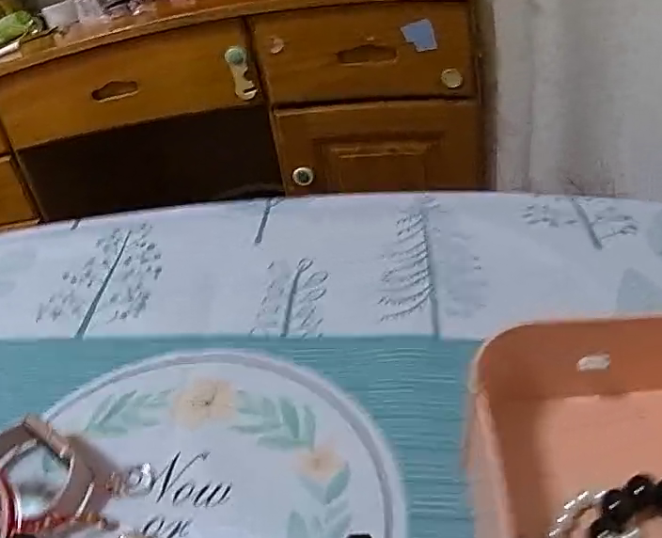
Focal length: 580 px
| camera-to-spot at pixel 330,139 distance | 0.943 m |
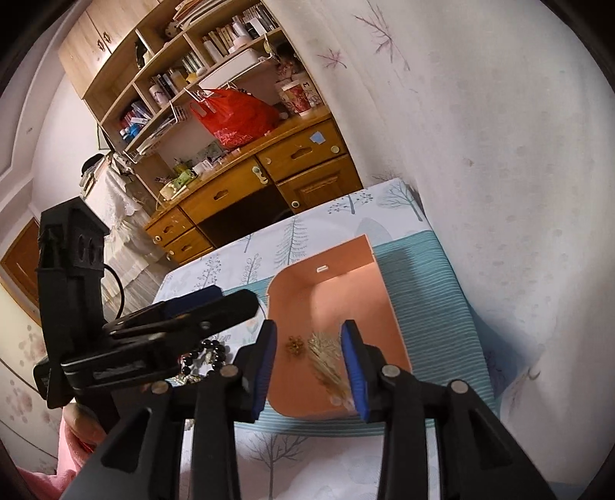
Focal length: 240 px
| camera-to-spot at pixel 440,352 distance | 0.184 m |
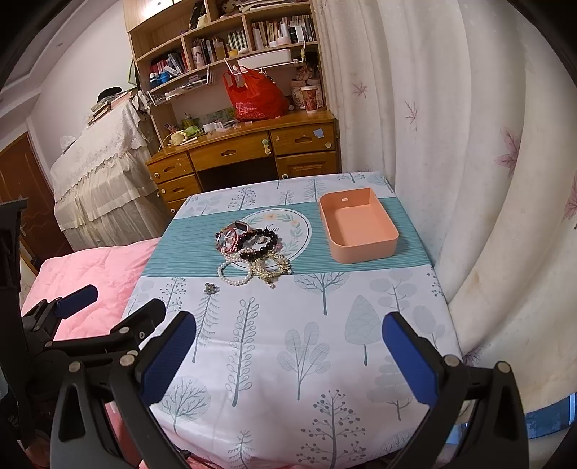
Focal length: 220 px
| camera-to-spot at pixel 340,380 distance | 0.258 m |
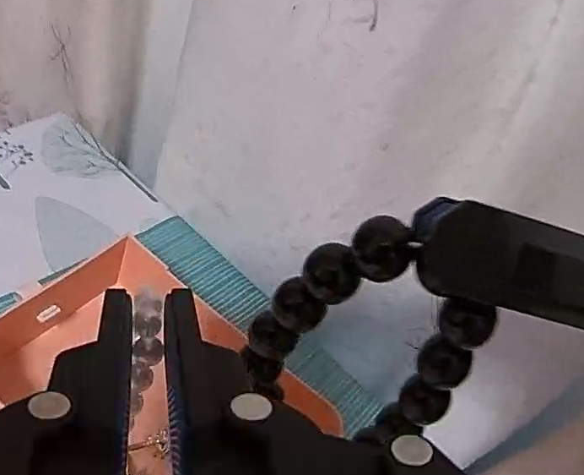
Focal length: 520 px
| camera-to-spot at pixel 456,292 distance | 0.107 m |
